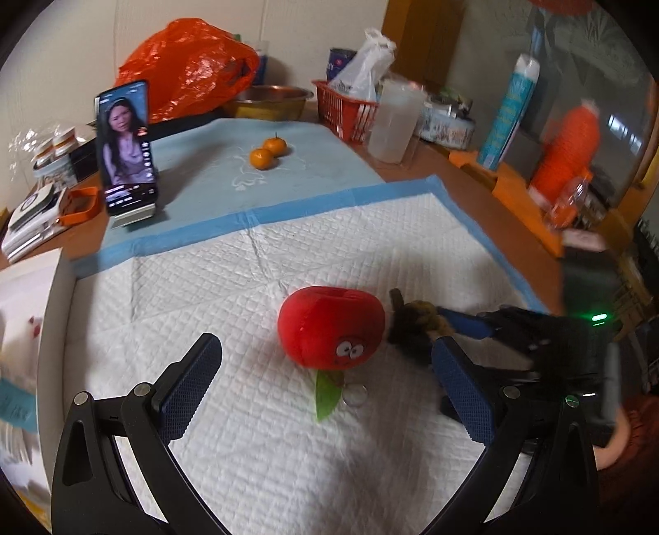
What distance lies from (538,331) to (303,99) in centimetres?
50.2

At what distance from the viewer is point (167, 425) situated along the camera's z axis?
5.7cm

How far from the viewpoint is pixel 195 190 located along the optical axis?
0.289 m

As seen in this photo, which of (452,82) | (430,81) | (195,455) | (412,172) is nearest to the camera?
(195,455)

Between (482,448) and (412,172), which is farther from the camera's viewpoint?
(412,172)

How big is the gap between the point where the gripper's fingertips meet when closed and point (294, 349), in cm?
2.2

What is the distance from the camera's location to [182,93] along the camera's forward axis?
31.5cm

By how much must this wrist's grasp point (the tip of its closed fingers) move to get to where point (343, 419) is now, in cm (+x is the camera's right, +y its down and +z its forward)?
(1.2, 6.8, 2.0)

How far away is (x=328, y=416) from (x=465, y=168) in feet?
1.937

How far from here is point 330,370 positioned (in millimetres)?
142

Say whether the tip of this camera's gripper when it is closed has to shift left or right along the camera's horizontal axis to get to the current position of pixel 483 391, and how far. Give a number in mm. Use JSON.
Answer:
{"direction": "right", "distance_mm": 52}

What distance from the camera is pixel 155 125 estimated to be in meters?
0.318

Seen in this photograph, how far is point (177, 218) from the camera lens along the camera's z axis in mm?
251

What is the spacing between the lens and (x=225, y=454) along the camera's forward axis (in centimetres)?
12.1

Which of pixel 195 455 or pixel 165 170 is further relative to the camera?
pixel 165 170

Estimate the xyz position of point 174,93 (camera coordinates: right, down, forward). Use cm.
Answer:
(-27.5, -31.6, 31.3)

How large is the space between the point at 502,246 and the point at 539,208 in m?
0.323

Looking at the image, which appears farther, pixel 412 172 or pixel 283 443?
pixel 412 172

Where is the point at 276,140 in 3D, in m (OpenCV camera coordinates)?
(-0.076, -0.197, 0.351)

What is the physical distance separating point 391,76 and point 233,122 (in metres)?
0.338

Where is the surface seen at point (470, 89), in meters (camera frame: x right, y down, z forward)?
(0.620, -0.776, 0.756)

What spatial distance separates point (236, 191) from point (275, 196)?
0.168 ft

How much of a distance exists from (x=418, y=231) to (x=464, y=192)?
200 mm

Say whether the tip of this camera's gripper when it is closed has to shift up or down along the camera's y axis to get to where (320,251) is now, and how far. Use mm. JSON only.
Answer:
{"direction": "up", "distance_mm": 52}

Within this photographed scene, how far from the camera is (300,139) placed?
1.407ft

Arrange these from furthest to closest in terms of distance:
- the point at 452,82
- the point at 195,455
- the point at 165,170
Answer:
1. the point at 452,82
2. the point at 165,170
3. the point at 195,455

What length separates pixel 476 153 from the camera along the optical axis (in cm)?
57.9
